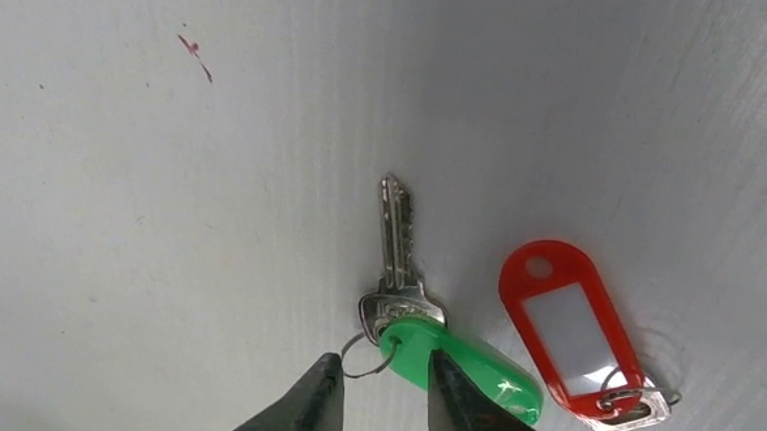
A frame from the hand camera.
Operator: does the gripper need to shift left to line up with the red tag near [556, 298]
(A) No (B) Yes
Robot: (A) No
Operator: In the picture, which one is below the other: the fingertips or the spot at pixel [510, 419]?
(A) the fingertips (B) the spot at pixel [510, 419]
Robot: (B) the spot at pixel [510, 419]
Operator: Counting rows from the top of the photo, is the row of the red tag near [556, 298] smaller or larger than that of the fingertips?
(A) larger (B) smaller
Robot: (B) smaller
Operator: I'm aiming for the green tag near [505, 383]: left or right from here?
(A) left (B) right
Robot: (B) right
